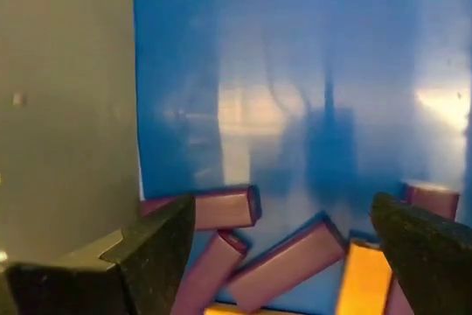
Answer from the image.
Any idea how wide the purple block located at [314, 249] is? 2.5 centimetres
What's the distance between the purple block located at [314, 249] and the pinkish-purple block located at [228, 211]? 5.7 centimetres
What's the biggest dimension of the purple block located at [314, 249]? 7.7 centimetres
